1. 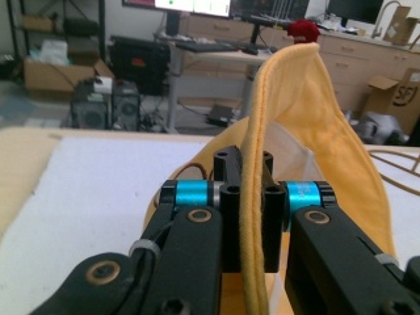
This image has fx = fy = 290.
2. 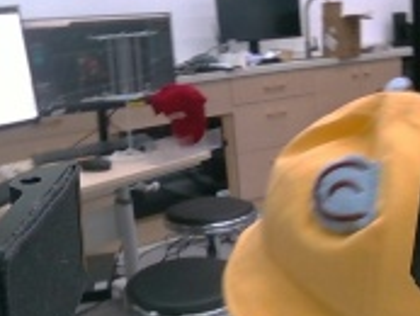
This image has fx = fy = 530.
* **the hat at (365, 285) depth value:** 0.26 metres
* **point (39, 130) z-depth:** 2.43 metres
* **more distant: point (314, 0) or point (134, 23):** Point (314, 0)
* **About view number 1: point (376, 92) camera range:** 2.80 metres
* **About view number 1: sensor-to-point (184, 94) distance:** 1.92 metres
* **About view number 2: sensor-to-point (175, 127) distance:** 1.71 metres
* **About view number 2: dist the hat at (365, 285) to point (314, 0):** 3.61 metres
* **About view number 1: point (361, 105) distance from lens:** 3.07 metres
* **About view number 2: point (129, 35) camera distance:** 1.76 metres
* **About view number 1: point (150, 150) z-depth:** 0.40 metres
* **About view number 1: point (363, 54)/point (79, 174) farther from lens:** Point (363, 54)
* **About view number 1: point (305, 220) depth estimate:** 0.07 metres
